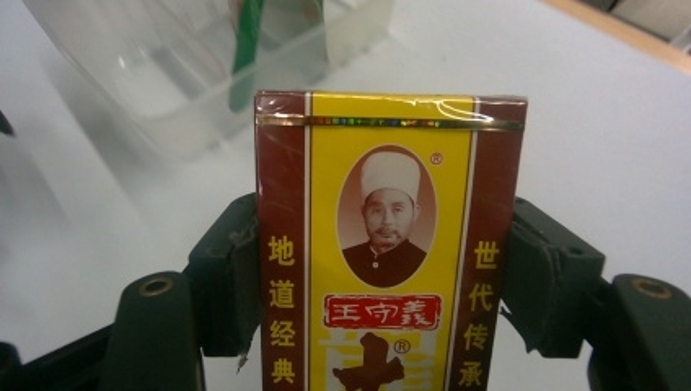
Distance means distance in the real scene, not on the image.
[request] what is distance between the spot at x=538, y=150 and the spot at x=559, y=173
[reply] 2.1 centimetres
[request] Work out how far the spot at x=175, y=186 is from the camera's viewpoint.
[reply] 23.6 centimetres
[request] Which has more distance from the camera: the spot at x=442, y=23 or the spot at x=144, y=261?
[reply] the spot at x=442, y=23
[request] Could you tell me how far apart the spot at x=144, y=261 and the spot at x=442, y=23 really are?
[reply] 30.5 centimetres
[request] Find the depth of the spot at x=538, y=150.
[reply] 24.5 centimetres
